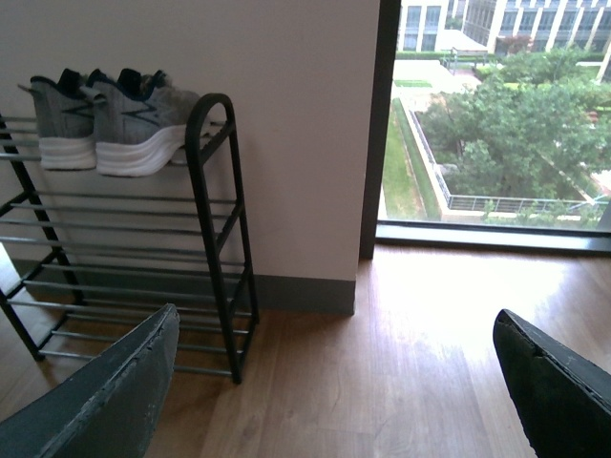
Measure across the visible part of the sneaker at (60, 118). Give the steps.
Actual size ≈ 11.8 cm
Endpoints: (52, 81), (72, 169)
Size in the image = √((72 - 52)² + (169 - 81)²) = 90 px
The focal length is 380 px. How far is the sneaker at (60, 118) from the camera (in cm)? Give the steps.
Distance from the camera = focal length × actual size / size in the image = 380 × 11.8 / 90 = 49.8 cm
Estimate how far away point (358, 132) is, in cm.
69.6
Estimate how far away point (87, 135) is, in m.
0.53
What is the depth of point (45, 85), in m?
0.50
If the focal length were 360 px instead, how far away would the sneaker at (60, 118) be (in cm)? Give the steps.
Distance from the camera = focal length × actual size / size in the image = 360 × 11.8 / 90 = 47.2 cm
